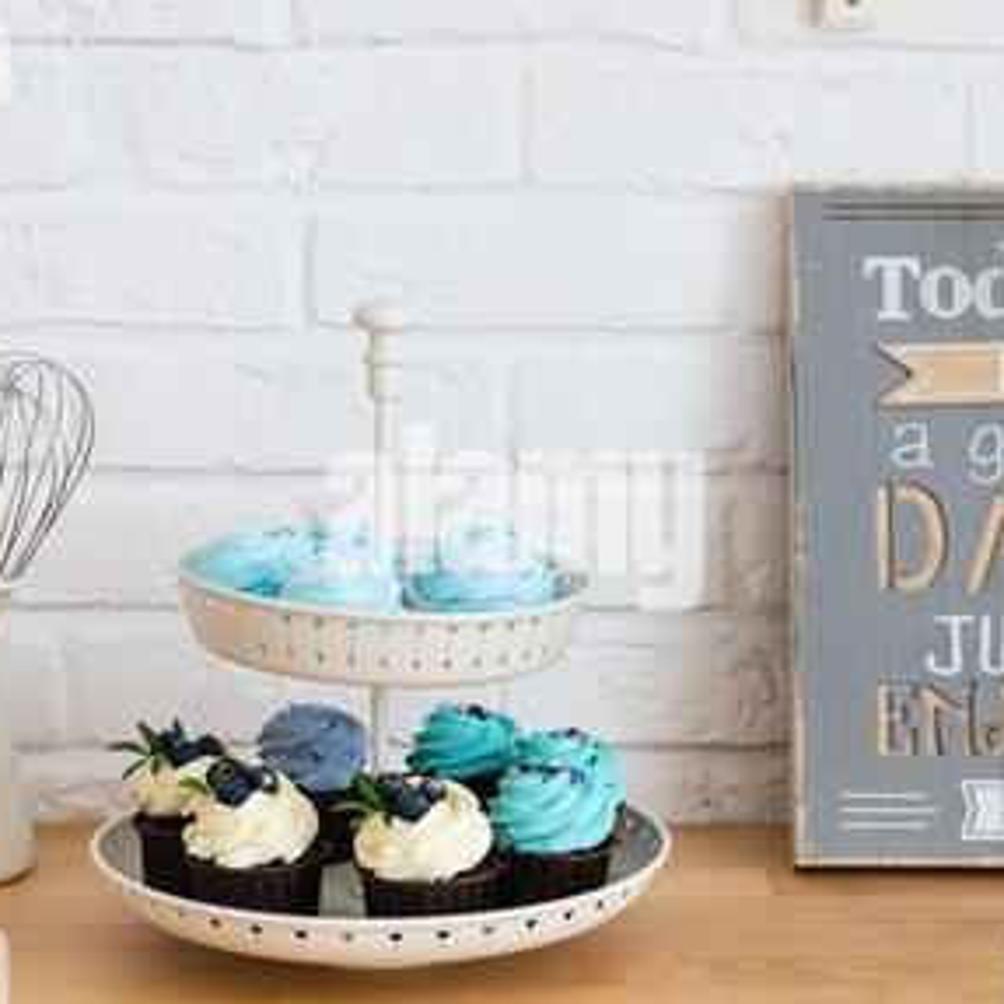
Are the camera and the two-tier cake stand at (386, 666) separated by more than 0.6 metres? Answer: yes
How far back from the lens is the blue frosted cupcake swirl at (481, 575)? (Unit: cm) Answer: 145.2
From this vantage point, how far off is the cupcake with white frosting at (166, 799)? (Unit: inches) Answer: 58.4
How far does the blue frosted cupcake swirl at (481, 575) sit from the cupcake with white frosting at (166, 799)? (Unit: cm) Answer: 20.7
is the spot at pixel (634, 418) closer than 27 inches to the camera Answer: no
